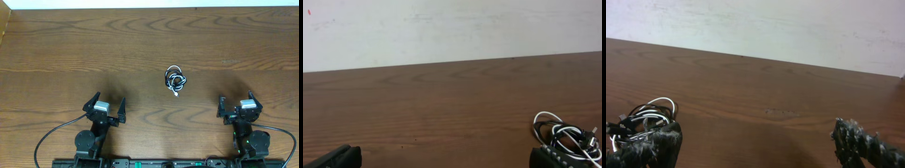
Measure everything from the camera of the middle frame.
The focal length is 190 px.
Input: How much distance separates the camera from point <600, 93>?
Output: 48.2 cm
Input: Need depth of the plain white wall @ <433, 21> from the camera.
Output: 54.1 cm
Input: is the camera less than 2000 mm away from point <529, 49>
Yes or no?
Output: yes
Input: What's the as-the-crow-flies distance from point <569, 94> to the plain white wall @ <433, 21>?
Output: 40.9 cm
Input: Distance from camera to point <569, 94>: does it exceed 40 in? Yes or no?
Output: no
